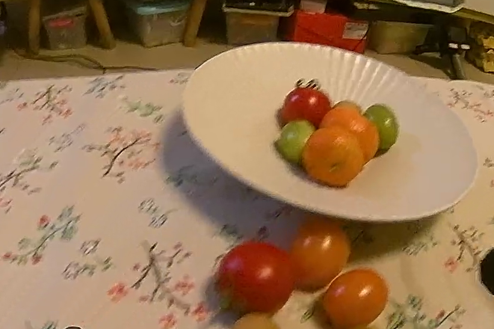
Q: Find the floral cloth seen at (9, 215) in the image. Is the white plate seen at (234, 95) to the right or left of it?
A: Right.
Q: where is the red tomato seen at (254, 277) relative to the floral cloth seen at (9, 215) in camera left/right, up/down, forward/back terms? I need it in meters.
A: 0.150 meters right, 0.032 meters down and 0.049 meters back.
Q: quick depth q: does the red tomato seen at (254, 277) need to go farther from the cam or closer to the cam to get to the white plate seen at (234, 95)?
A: Farther.
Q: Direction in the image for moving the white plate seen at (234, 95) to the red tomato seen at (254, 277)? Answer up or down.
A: Down.
